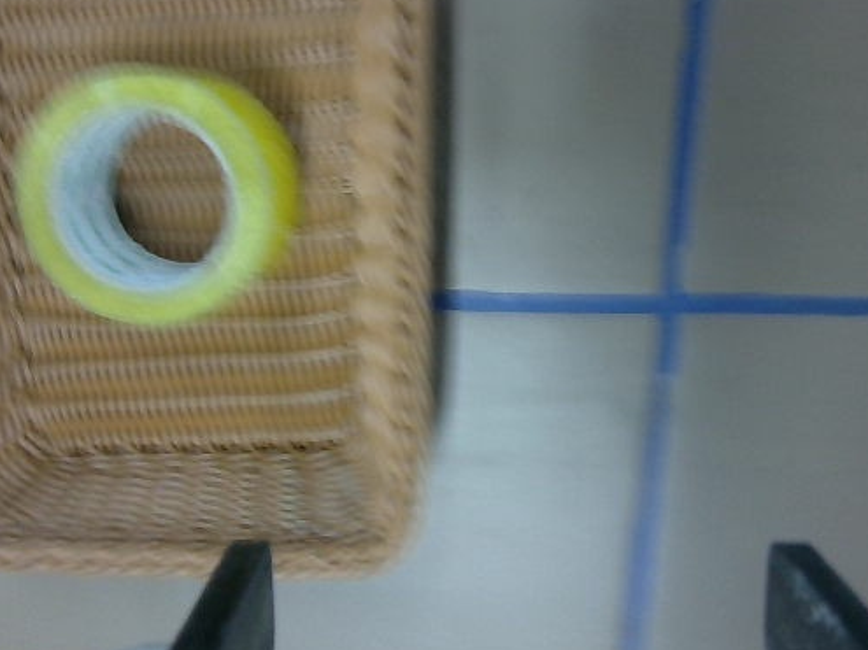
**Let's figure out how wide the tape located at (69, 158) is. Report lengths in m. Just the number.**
0.116

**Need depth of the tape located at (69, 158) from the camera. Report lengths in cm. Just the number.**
34.5

